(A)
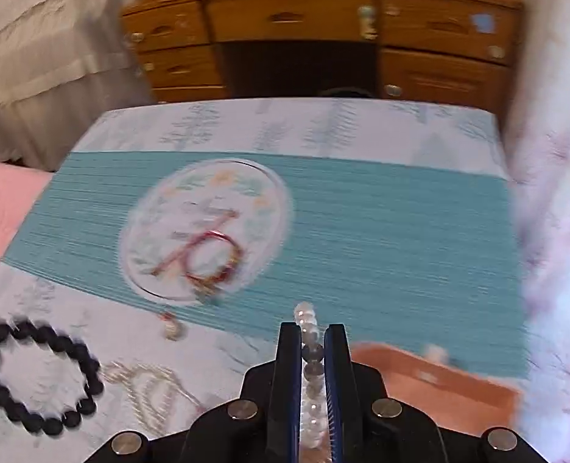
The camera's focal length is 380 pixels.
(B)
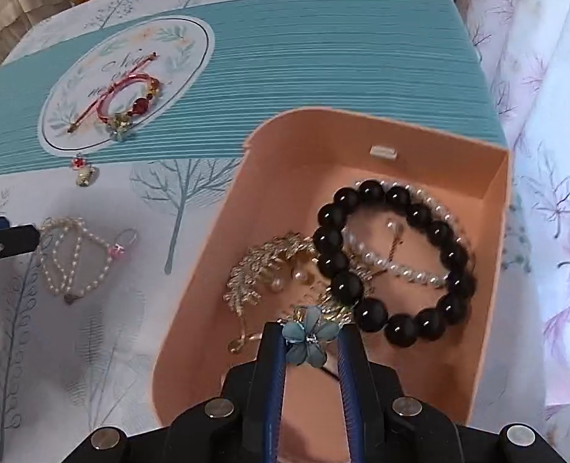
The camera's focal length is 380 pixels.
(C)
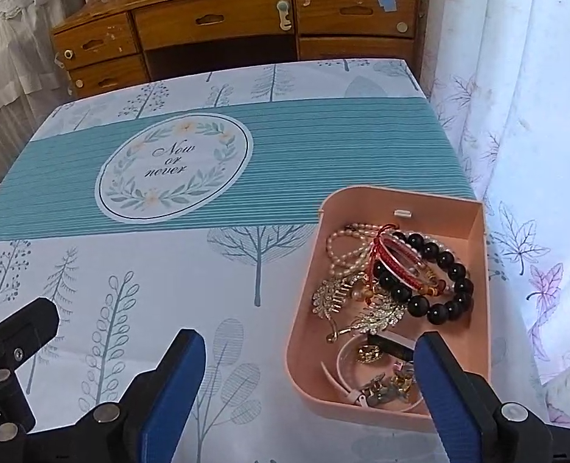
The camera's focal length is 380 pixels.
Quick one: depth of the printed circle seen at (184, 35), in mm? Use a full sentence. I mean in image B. The printed circle seen at (184, 35) has a depth from the camera of 340 mm.
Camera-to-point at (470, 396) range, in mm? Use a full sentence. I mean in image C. From where the picture was taken, the point at (470, 396) is about 75 mm away.
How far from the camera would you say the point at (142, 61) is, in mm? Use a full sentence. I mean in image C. The point at (142, 61) appears at a camera distance of 1072 mm.
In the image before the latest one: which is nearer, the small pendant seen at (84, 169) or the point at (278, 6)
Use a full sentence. The nearer to the camera, of the small pendant seen at (84, 169) and the point at (278, 6), is the small pendant seen at (84, 169).
